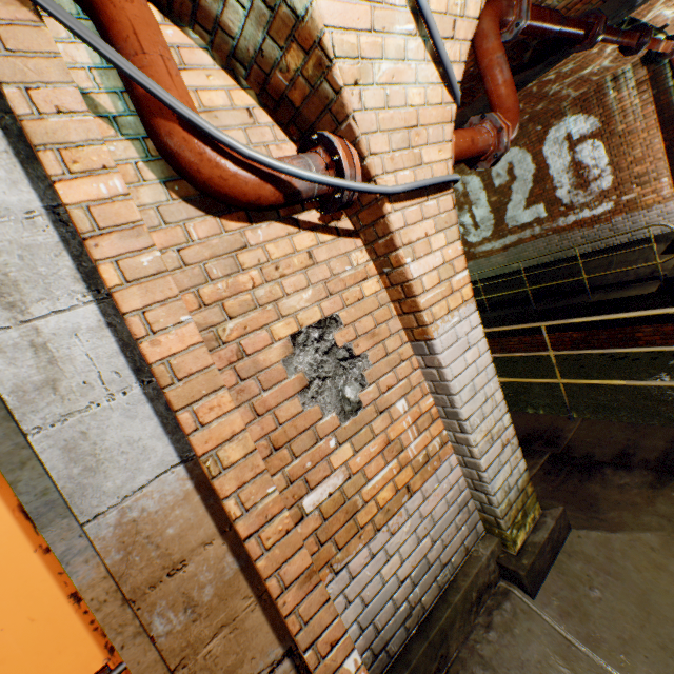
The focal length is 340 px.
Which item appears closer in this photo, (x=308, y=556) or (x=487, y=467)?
(x=308, y=556)

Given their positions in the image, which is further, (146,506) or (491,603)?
(491,603)

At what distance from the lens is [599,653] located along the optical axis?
1.88m

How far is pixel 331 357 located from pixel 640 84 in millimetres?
10218

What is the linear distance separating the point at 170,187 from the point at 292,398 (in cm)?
107

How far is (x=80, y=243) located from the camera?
1.17 meters

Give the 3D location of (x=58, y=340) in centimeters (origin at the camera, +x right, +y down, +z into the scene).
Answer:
(-92, 1, 112)

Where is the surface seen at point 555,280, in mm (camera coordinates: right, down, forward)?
(6206, -1600, 9570)

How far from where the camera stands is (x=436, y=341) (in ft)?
6.39

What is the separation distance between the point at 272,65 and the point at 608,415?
10399 mm

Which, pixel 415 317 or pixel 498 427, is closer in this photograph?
pixel 415 317

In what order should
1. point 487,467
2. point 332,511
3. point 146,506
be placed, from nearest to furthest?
point 146,506 < point 332,511 < point 487,467

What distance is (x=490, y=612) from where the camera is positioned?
2.09 metres

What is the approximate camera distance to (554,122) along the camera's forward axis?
340 inches

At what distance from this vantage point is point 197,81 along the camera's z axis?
153 cm

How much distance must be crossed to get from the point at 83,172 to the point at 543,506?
3260mm

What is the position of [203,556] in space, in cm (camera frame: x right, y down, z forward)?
(-51, 85, 130)

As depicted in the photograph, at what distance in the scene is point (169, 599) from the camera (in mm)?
1226

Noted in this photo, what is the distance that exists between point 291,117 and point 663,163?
32.4 feet

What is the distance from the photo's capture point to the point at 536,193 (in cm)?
958

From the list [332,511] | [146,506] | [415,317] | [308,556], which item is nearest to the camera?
[146,506]

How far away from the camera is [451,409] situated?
2.10 metres

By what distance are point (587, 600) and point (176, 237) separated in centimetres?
311
